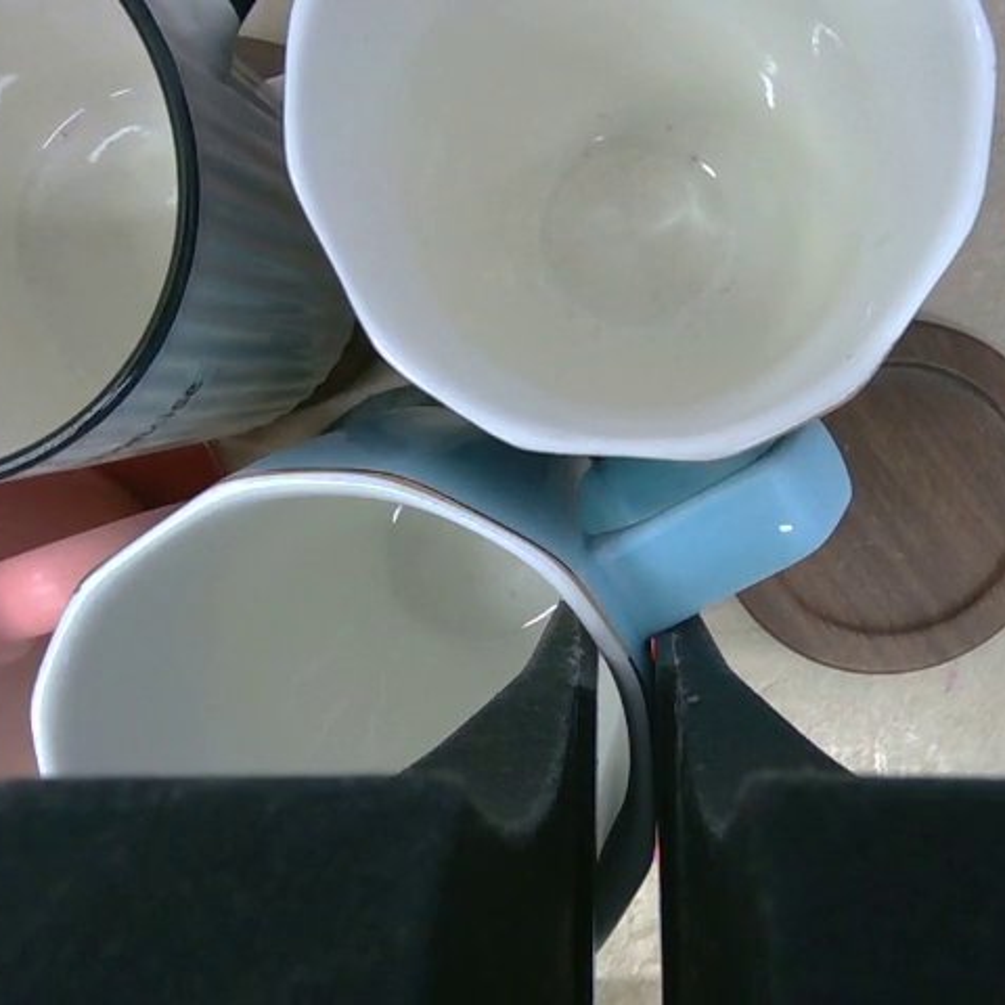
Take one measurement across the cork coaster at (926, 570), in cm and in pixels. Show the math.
True size ~ 8.6 cm
Opposite edges: (853, 669), (1003, 358)
Size in pixels = sqrt((1003 - 853)**2 + (669 - 358)**2) = 345 px
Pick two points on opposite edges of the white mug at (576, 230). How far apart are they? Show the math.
True size ~ 7.7 cm
Opposite edges: (319, 230), (968, 230)
Size in pixels = 968 - 319 = 649 px
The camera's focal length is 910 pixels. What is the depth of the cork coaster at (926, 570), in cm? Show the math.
Depth = focal length * true size / size in pixels = 910 * 8.6 / 345 = 22.7 cm
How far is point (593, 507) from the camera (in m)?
0.132
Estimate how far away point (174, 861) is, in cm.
3.2
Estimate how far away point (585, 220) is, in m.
0.209
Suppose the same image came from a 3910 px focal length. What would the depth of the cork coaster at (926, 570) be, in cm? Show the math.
Depth = focal length * true size / size in pixels = 3910 * 8.6 / 345 = 97.5 cm
